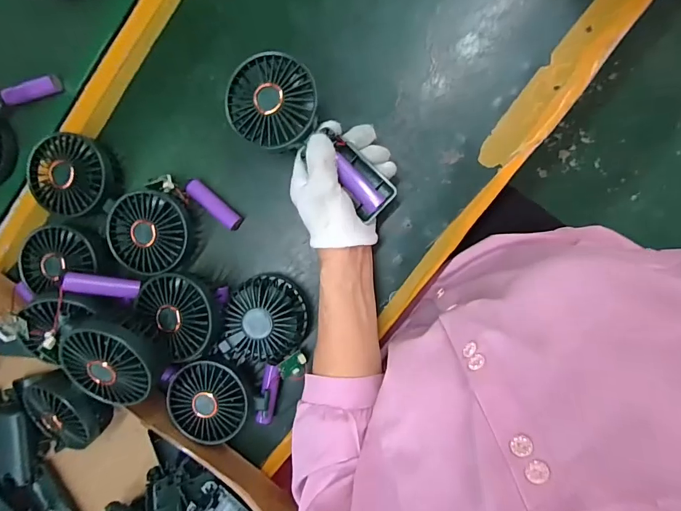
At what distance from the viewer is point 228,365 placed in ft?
1.397

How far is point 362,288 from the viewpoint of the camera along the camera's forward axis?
1.274 feet

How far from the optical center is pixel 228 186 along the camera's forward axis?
0.441 meters

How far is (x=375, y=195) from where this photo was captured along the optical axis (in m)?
0.386

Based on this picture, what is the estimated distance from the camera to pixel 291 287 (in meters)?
0.422

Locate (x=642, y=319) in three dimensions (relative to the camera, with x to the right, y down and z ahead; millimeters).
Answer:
(178, 37, 237)

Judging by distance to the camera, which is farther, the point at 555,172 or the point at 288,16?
the point at 555,172

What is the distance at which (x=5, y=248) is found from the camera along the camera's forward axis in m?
0.476

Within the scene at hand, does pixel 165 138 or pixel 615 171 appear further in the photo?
pixel 615 171

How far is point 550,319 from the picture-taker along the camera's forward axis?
0.908 ft

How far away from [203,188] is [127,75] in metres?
0.151

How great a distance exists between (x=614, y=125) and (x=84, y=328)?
47.18 inches

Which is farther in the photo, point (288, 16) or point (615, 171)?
point (615, 171)

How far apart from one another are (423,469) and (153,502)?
0.331 m

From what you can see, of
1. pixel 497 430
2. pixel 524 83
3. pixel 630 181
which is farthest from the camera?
pixel 630 181

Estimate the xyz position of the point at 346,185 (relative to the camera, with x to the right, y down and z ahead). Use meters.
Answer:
(0.005, -0.066, 0.377)

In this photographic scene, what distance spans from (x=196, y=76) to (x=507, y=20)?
32.3 centimetres

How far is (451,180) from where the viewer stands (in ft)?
1.352

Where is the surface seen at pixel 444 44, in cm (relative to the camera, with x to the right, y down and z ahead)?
(10.4, -21.2, 40.4)

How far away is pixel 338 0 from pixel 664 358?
0.416 meters

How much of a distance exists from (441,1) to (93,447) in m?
0.653

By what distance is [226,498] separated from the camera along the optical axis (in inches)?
16.53

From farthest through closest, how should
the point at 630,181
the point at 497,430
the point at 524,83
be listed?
the point at 630,181 → the point at 524,83 → the point at 497,430
